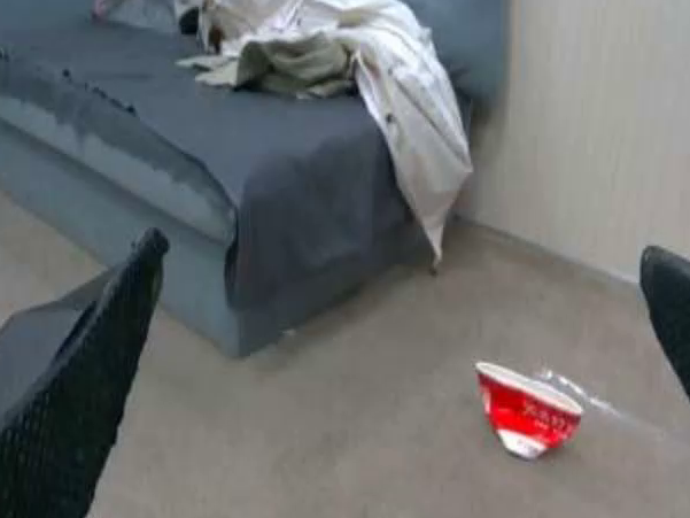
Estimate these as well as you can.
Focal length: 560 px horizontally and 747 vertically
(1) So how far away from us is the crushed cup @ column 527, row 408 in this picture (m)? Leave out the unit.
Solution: 0.804
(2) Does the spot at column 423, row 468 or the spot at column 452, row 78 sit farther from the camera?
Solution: spot at column 452, row 78
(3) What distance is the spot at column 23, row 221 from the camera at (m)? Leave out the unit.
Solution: 1.409
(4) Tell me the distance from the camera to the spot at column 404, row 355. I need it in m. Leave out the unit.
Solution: 0.996
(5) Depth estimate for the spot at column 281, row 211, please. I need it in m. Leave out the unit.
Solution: 0.889
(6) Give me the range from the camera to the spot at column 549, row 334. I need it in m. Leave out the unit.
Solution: 1.065
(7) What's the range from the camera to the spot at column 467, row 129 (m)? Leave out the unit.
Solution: 1.353
